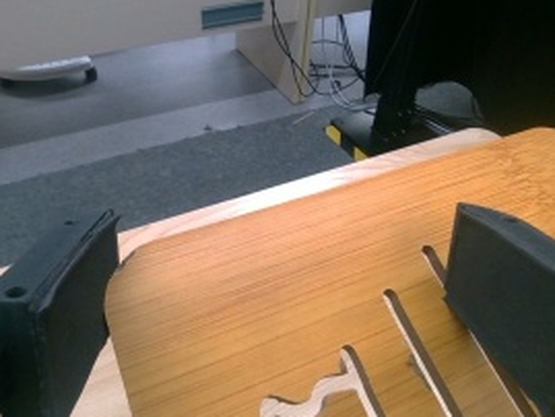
**The point at <298, 95> nearer to the lens than the point at <399, 54>?**
No

**Please give distance of the point at <399, 54> from the point at <490, 170>. (in meters) Roughly is fine.**
1.4 m

**Estimate depth: the point at <430, 89>. (in meters) Roughly is fine.**
1.7 m

**Ranking the point at <490, 170> and the point at <238, 155> by distance from the camera, which comes out farther?**
The point at <238, 155>

**does the point at <133, 397> sit further than 0.2 m away from the lens**
No

